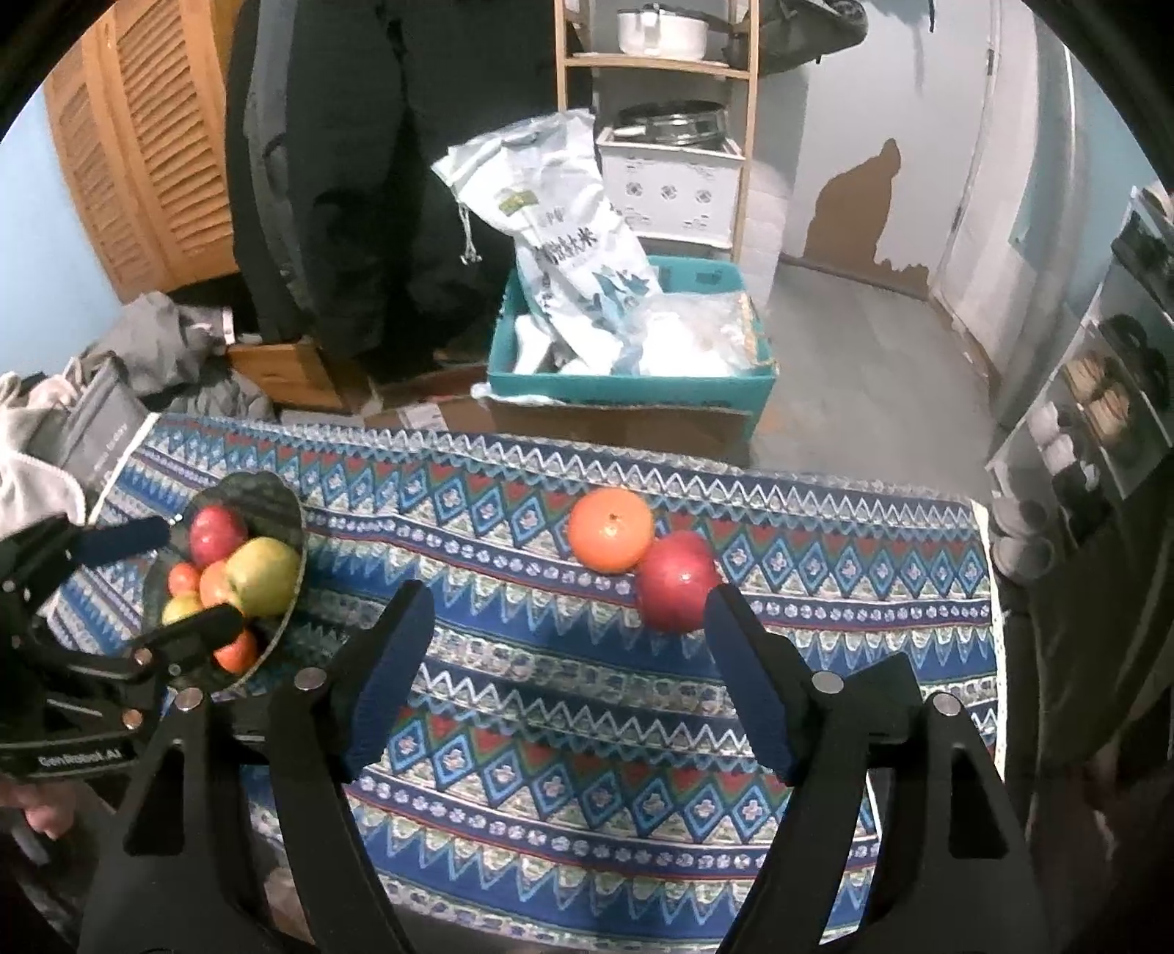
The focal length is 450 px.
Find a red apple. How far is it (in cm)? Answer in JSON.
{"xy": [674, 574], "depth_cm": 28.7}
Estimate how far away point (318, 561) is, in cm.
36.9
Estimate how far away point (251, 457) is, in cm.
44.0
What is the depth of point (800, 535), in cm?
35.4
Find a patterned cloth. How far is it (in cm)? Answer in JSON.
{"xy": [569, 783], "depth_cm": 26.3}
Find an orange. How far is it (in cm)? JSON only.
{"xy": [609, 528], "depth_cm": 32.3}
